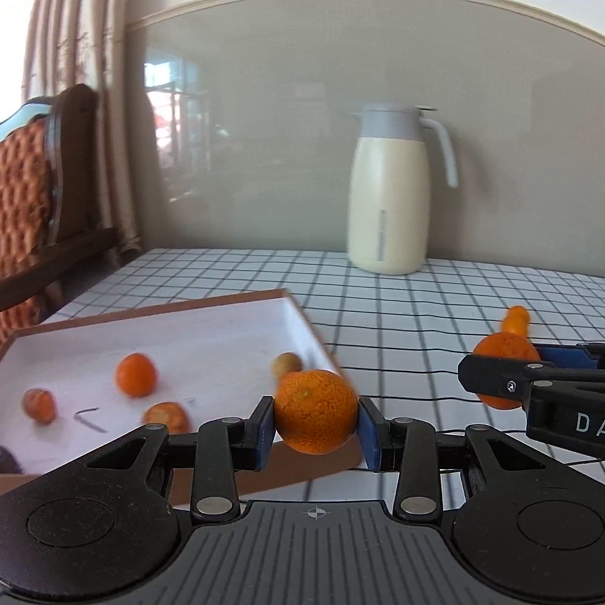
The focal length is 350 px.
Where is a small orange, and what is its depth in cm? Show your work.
Location: (315, 408)
Edge pixels: (315, 369), (315, 454)
Apparent size = 454 - 369 = 85 px
Actual size: about 3.5 cm
Depth = focal length * actual size / apparent size = 350 * 3.5 / 85 = 14.4 cm
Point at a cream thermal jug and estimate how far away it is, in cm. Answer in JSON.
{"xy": [390, 177], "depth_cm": 47.9}
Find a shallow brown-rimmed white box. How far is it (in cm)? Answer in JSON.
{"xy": [212, 349], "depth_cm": 34.7}
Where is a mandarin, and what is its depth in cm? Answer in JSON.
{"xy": [509, 345], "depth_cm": 16.0}
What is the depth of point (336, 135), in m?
0.585
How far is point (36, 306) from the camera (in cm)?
52.4
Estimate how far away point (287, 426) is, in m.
0.133
